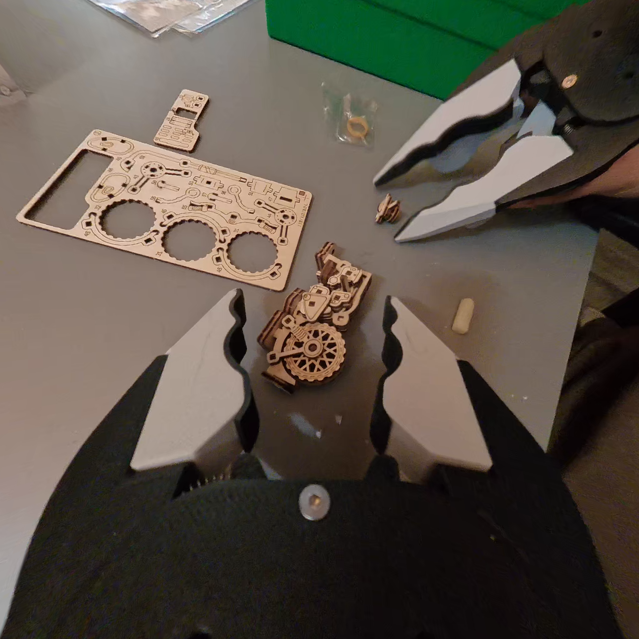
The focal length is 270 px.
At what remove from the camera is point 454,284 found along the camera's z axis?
203mm

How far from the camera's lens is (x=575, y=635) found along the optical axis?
0.126ft

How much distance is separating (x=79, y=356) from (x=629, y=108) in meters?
0.31

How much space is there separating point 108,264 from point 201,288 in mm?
57

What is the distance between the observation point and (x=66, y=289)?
0.509 feet

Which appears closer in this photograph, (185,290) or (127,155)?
(185,290)

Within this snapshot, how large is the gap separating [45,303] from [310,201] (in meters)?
0.18

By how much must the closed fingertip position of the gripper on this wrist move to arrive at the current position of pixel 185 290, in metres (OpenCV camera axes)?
(-0.084, -0.004, 0.014)

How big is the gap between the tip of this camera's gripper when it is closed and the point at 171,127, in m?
0.19

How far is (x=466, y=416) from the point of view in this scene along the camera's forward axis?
0.232ft

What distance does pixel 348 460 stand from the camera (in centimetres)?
14.7

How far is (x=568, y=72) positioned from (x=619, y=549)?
252 mm

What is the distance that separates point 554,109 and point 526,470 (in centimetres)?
21.0

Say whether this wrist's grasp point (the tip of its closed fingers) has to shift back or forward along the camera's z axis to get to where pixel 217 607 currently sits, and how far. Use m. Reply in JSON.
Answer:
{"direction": "back", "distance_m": 0.114}

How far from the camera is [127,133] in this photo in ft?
0.67

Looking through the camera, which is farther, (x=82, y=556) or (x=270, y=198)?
(x=270, y=198)

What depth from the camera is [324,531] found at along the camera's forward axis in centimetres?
4.7

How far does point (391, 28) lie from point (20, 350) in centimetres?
37.9

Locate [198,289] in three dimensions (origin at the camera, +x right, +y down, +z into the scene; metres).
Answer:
(-0.076, -0.019, 0.169)

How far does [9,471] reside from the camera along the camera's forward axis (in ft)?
0.40

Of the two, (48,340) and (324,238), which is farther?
(324,238)

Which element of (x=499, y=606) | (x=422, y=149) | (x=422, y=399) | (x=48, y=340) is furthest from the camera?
(x=422, y=149)

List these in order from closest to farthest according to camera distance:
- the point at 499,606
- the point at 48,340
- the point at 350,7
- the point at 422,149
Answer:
the point at 499,606, the point at 48,340, the point at 422,149, the point at 350,7

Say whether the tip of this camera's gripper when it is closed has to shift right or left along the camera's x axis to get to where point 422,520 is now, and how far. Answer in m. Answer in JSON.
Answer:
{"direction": "right", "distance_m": 0.018}

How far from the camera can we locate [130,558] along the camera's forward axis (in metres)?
0.04

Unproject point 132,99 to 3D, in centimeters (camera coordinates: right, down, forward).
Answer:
(-15.2, -17.9, 21.8)

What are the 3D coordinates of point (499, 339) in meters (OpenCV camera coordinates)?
(0.129, 0.015, 0.192)
